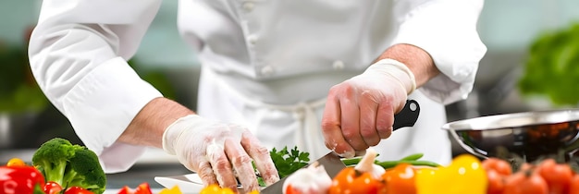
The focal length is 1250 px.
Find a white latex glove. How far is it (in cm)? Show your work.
Location: (365, 107)
Edges: (328, 148), (404, 65)
Apparent size = sqrt((404 - 328)^2 + (148 - 65)^2) = 113 px
True size ≈ 14.5 cm
Depth = focal length * true size / apparent size = 1250 * 14.5 / 113 = 160.4 cm
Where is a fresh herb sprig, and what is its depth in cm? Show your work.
Location: (286, 162)
Edges: (256, 174), (308, 152)
Apparent size = sqrt((308 - 256)^2 + (174 - 152)^2) = 56 px
True size ≈ 7.3 cm
Depth = focal length * true size / apparent size = 1250 * 7.3 / 56 = 162.9 cm
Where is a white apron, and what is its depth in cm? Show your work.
Location: (310, 123)
Edges: (199, 104), (449, 143)
Apparent size = sqrt((449 - 199)^2 + (143 - 104)^2) = 253 px
True size ≈ 41.7 cm
Depth = focal length * true size / apparent size = 1250 * 41.7 / 253 = 206.0 cm
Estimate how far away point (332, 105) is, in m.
1.606
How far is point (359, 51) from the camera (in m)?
2.003
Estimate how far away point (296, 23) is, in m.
1.981
